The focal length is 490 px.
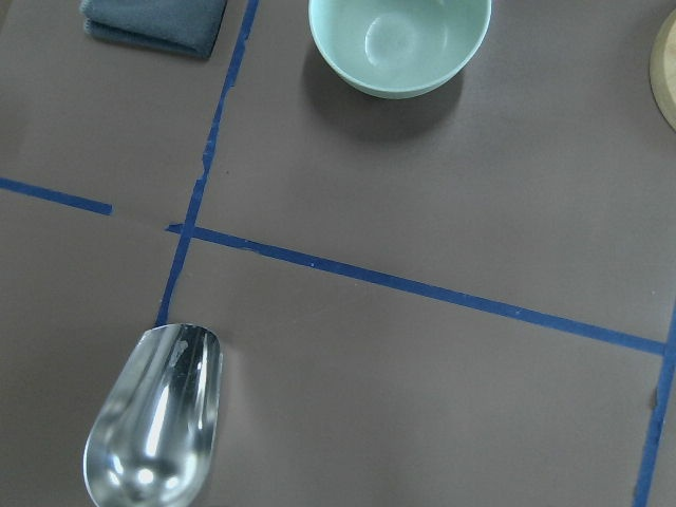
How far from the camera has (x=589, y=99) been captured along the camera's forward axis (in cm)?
40.1

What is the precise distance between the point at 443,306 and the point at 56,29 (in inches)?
17.06

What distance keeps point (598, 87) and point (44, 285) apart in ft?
1.649

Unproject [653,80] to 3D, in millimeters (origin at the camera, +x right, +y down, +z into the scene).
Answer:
(255, -139, 395)

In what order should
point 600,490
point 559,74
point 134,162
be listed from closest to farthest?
point 600,490
point 559,74
point 134,162

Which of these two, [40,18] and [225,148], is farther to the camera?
[40,18]

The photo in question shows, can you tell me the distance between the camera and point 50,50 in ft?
1.483

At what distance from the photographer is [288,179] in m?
0.419

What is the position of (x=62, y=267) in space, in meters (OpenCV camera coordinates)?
(-0.244, 0.014, 0.432)

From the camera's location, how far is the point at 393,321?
400mm

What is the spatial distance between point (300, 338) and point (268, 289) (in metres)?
0.049

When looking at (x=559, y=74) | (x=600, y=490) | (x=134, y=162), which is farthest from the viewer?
(x=134, y=162)

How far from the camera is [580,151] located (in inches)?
15.65

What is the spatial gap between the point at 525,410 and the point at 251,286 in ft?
0.793

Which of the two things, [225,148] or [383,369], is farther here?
[225,148]

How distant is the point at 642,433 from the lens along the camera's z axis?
14.72 inches

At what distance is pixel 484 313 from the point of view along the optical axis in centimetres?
39.3

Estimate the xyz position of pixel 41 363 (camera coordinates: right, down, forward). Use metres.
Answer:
(-0.260, 0.098, 0.426)

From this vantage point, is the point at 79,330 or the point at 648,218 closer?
the point at 648,218

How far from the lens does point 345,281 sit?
40.6cm

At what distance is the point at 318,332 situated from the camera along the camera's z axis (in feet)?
1.328

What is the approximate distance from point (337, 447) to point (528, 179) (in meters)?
0.268

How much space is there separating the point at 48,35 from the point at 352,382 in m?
0.422
